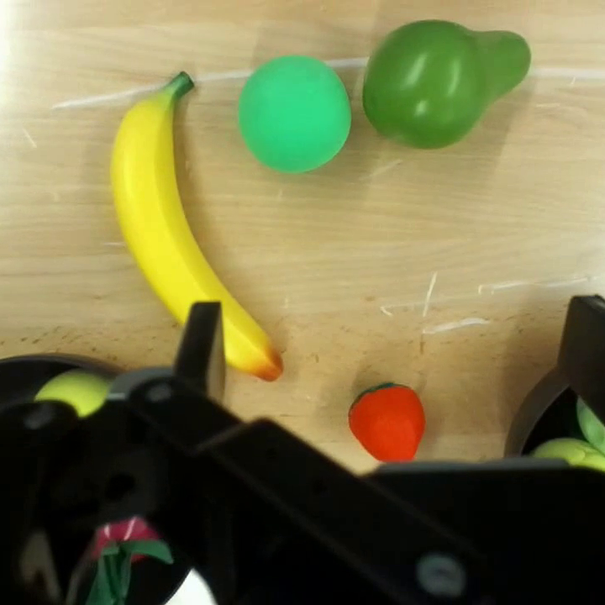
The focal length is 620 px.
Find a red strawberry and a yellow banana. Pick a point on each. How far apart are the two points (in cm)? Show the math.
Red strawberry: at (388, 423), depth ≈ 35.9 cm
Yellow banana: at (159, 228), depth ≈ 34.1 cm
Offset in the image plane ≈ 17.0 cm
Depth offset = 35.9 - 34.1 = 1.8 cm
Straight-line distance = √(offset in the image plane² + depth offset²) = √(17.0² + 1.8²) = 17.1 cm
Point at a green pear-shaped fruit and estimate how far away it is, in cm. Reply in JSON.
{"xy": [428, 84], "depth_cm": 29.6}
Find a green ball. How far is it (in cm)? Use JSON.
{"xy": [294, 114], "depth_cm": 31.1}
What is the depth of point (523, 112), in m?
0.37
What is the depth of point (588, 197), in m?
0.37
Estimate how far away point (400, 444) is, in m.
0.36
